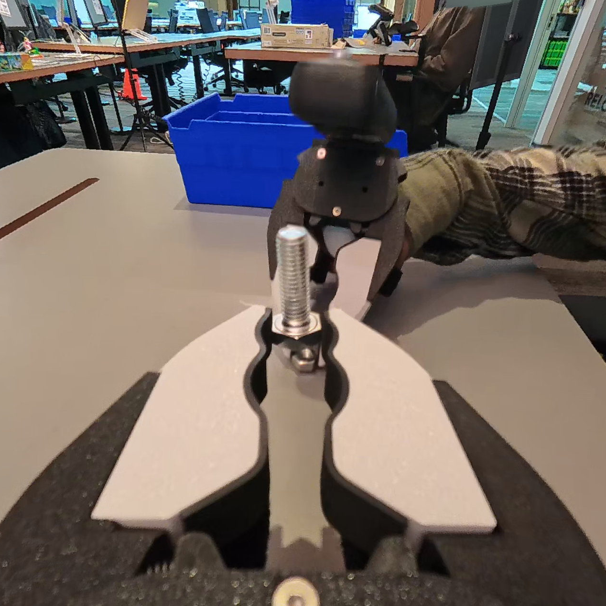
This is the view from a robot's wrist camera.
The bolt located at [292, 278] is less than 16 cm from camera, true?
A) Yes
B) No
A

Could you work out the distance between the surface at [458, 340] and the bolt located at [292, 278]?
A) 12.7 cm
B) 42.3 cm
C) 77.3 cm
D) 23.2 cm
D

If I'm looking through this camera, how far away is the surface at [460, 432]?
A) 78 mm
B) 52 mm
A

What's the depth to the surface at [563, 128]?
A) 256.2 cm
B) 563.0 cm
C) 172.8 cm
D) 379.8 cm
D

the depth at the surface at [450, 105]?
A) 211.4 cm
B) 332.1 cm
A

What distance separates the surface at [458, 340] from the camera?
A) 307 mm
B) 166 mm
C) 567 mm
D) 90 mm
A

